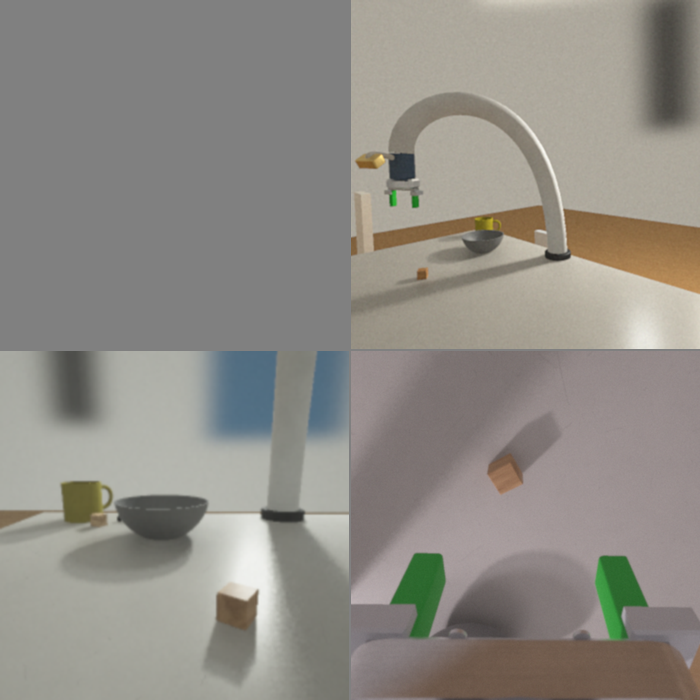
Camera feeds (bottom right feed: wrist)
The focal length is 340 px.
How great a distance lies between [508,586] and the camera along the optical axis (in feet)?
1.44

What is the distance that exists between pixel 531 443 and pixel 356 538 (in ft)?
0.75

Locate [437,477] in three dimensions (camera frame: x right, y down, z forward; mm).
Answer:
(-91, -50, 354)

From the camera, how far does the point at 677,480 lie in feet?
1.20

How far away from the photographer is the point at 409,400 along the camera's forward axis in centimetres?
31.3

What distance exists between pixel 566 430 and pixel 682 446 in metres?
0.12

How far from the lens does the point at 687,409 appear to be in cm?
32.4

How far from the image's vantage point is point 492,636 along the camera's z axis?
1.373ft

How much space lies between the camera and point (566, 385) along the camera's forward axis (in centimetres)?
30.9

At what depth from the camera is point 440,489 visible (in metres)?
0.36

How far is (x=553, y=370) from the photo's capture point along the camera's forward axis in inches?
11.89

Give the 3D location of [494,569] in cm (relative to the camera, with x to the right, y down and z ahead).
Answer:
(-3.9, 5.5, 42.3)

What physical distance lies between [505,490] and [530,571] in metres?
0.13

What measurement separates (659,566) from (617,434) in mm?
189

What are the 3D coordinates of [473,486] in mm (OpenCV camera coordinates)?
(-56, -42, 361)

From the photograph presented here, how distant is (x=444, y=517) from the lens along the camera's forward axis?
380 millimetres

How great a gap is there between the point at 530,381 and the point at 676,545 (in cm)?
26.2
